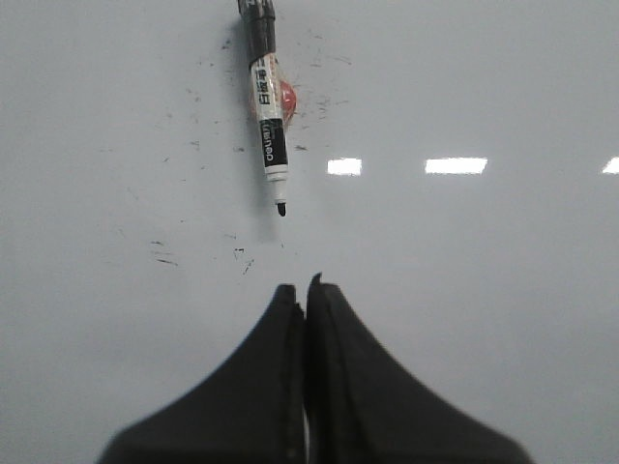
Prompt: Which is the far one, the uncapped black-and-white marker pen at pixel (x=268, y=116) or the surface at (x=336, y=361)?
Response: uncapped black-and-white marker pen at pixel (x=268, y=116)

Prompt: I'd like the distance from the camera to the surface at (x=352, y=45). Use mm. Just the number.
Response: 310

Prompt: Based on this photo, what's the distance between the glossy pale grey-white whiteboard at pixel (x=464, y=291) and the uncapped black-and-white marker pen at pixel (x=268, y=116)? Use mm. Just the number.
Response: 170

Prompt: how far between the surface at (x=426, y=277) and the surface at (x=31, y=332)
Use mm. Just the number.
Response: 254

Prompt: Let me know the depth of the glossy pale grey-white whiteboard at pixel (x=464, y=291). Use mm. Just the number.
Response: 313

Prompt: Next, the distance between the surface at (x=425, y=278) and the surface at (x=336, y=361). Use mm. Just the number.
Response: 238

